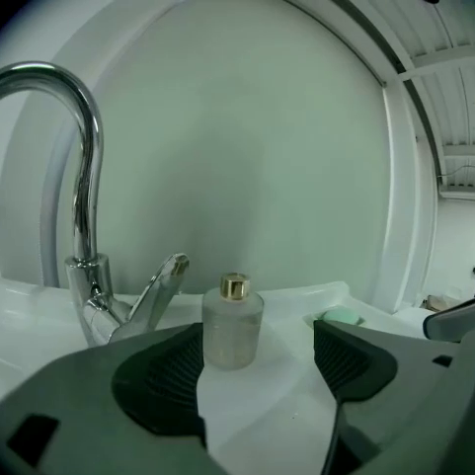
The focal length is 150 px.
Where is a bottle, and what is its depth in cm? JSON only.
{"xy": [231, 327], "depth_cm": 13.6}
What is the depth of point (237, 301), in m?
0.14
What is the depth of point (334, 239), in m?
0.57
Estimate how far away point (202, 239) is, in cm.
33.7
